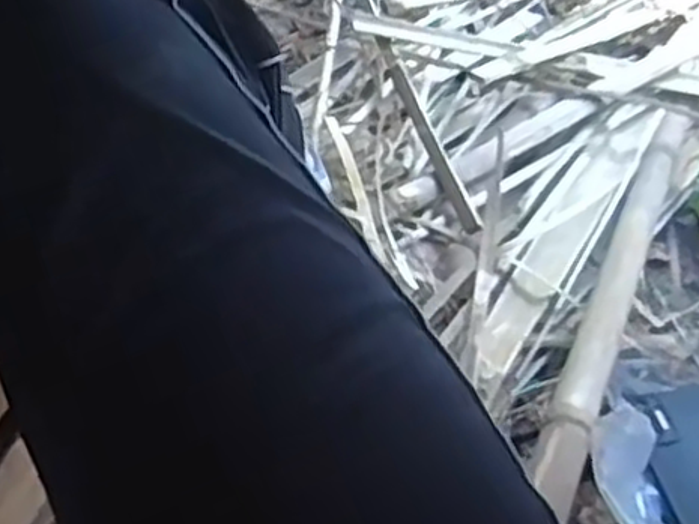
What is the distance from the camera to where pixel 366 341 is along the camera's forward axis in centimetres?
34.2

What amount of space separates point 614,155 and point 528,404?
317 mm

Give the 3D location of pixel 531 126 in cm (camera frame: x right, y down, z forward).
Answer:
(17.9, -13.8, 99.6)

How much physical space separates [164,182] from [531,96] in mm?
783

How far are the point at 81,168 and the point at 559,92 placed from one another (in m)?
0.82

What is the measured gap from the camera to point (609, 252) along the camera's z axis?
0.91 m

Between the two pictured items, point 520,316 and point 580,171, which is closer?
point 520,316

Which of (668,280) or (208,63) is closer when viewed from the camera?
(208,63)

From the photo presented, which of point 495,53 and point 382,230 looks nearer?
point 382,230

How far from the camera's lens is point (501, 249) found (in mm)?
903

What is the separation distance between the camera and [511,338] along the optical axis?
845mm

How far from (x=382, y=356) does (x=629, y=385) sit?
558 millimetres

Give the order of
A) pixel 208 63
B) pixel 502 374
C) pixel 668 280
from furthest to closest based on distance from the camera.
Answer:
pixel 668 280, pixel 502 374, pixel 208 63

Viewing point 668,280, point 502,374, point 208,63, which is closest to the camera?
point 208,63

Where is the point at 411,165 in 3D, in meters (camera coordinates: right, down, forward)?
(0.057, -0.095, 0.943)

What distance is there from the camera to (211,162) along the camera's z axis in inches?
12.76

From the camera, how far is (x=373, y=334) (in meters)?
0.34

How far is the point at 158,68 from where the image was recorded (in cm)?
33.1

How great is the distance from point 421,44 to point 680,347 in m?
0.40

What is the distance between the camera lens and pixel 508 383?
0.83 metres

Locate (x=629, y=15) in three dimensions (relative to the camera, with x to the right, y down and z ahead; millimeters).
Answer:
(336, -304, 1219)

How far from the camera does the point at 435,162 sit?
93.7 centimetres

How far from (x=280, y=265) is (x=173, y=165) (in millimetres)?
51
